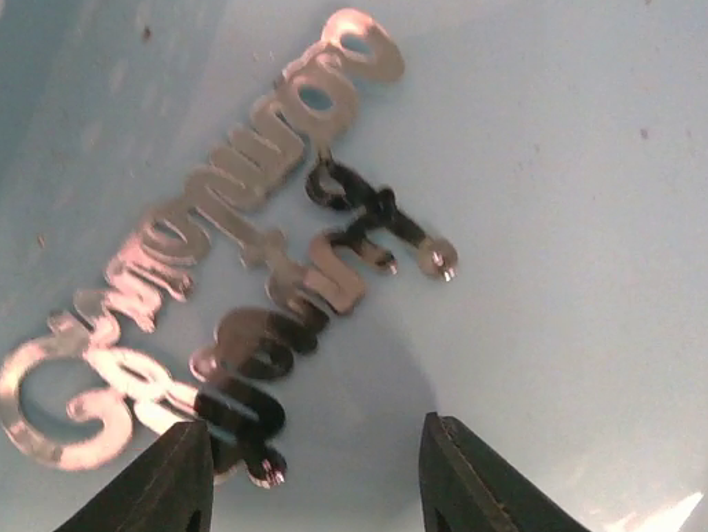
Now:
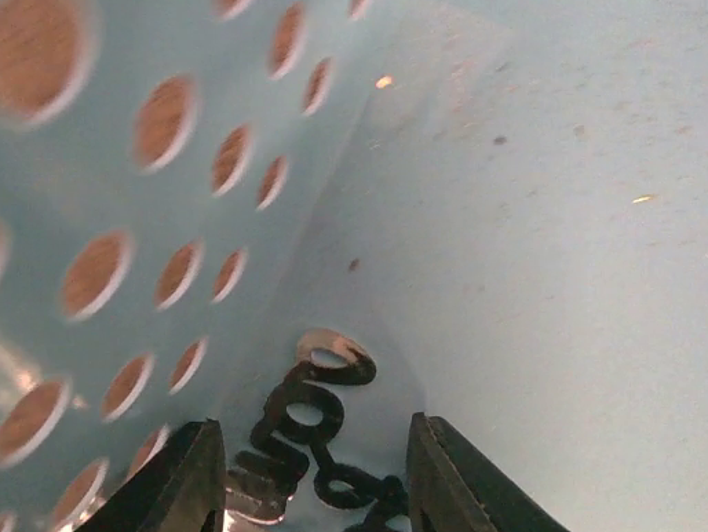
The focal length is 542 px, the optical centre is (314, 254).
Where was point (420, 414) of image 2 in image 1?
on the gripper
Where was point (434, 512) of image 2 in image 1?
on the gripper
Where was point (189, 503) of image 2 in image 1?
on the gripper
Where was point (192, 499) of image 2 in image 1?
on the gripper
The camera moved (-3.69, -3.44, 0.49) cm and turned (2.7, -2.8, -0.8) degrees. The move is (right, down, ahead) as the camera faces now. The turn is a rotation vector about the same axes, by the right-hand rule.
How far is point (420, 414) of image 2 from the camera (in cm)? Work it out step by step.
In image 1: it moves with the camera, so can't triangulate
Depth ≈ 9.4 cm
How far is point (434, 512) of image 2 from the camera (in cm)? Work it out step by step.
In image 1: it moves with the camera, so can't triangulate
Depth ≈ 8.2 cm
